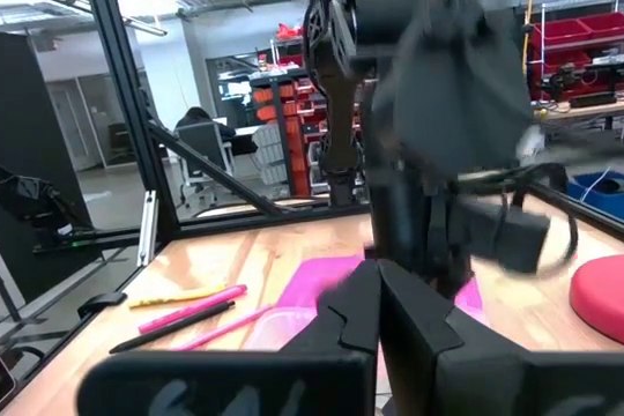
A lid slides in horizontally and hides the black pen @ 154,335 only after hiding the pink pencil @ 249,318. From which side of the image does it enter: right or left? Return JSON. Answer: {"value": "right"}
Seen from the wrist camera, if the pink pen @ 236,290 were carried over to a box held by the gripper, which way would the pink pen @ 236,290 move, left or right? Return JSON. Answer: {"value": "right"}
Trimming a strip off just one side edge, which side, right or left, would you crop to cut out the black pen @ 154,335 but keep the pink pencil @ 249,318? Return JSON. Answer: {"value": "left"}
